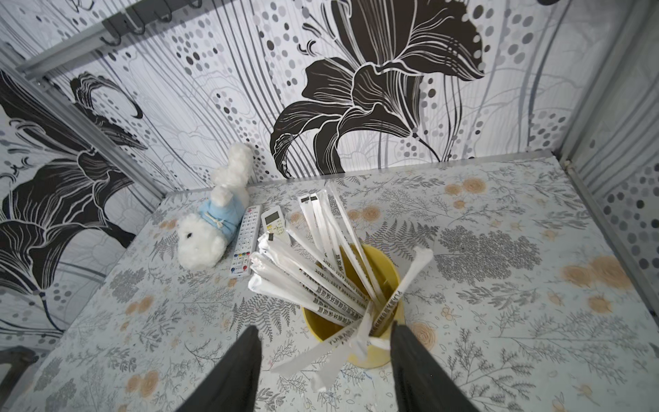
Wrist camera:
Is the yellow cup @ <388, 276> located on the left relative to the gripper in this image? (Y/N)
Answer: N.
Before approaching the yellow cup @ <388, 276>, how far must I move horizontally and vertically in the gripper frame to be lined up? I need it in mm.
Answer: Right 75 millimeters, then down 115 millimeters.
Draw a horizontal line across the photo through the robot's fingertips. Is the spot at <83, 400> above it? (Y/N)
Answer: N.
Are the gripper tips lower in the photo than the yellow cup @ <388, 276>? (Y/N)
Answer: Y.
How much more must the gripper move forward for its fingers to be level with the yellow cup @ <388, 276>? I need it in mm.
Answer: About 160 millimeters.
